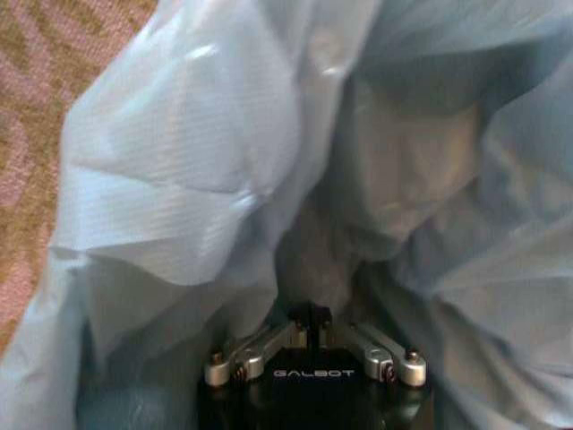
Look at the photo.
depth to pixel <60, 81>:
24.9cm
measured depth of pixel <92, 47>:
25.3cm
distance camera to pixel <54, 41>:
24.5cm
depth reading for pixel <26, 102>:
24.4cm
